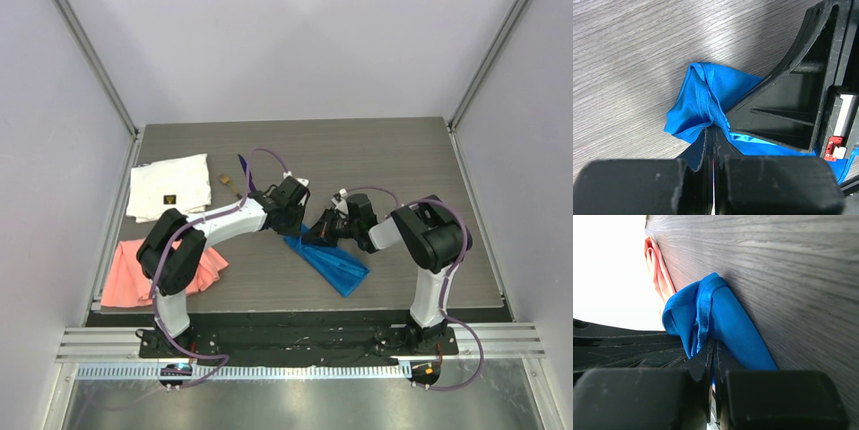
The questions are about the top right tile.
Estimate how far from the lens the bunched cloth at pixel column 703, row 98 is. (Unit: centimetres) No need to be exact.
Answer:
15
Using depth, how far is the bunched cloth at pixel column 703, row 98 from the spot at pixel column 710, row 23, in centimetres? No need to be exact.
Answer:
7
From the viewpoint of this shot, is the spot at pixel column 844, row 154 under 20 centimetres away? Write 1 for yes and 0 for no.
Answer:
1
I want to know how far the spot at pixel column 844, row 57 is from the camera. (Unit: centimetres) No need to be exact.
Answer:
10
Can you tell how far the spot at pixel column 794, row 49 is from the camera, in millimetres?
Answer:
129
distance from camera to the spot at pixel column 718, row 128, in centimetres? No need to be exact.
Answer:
14
